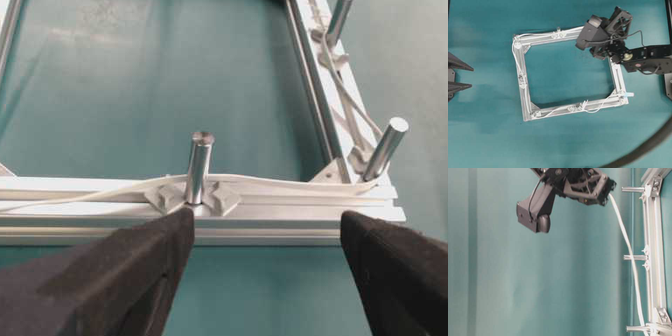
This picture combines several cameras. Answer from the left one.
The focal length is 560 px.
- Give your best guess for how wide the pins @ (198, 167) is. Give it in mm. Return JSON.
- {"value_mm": 12}
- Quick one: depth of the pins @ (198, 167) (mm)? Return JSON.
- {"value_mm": 321}
